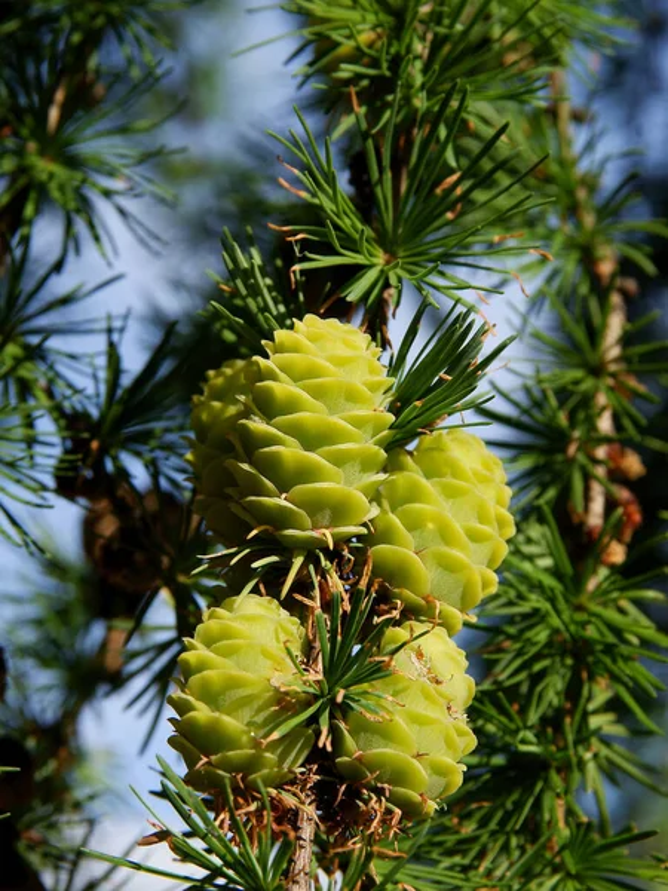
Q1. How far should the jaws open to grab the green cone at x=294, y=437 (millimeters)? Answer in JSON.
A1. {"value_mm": 25}

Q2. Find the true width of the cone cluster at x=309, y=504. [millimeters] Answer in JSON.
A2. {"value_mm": 38}

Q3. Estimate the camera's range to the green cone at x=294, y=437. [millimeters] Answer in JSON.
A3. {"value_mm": 213}

